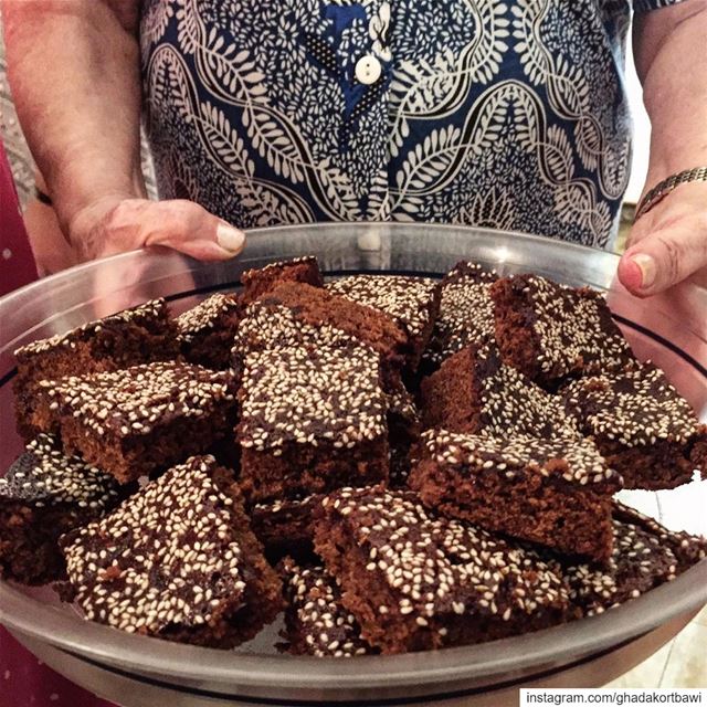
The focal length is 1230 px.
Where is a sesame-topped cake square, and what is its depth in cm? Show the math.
Location: (430, 573)
Edge pixels: (315, 536), (565, 618)
Apparent span = √((565 − 315)² + (618 − 536)²) = 263 px
Actual span ≈ 7.3 cm
Distance = focal length × actual span / apparent span = 1230 × 7.3 / 263 = 34.1 cm
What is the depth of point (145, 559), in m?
0.357
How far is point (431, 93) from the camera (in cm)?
46.3
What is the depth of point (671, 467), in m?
0.397
